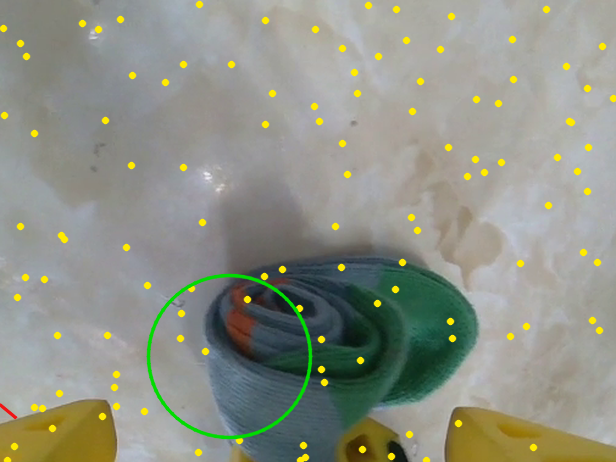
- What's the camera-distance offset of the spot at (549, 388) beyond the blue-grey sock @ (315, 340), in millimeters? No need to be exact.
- around 167 mm
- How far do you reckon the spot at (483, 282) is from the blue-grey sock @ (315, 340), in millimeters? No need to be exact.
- around 121 mm
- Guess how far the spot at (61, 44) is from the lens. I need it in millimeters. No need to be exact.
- around 115 mm
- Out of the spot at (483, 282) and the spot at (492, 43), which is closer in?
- the spot at (492, 43)
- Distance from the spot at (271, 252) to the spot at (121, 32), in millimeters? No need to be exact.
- around 83 mm
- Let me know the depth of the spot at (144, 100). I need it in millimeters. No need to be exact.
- around 129 mm
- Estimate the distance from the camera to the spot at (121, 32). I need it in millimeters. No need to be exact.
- around 120 mm
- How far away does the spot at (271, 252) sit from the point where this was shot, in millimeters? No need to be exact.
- around 169 mm
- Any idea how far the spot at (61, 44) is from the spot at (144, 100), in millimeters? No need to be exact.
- around 24 mm
